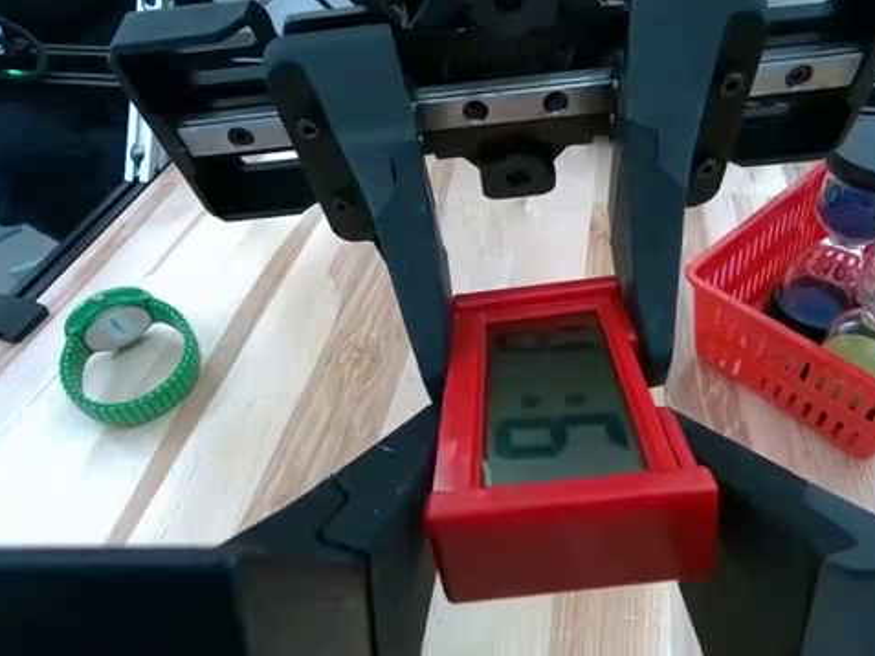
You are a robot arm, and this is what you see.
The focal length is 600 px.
Query: Hand placement for shoving the watch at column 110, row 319 away from the gripper: left or right side of it, from the camera's view?
A. right B. left
Result: A
Query: Suppose the arm on whichever side of the frame is closer handles the watch. Is that the right-side arm?
A. yes B. no
Result: B
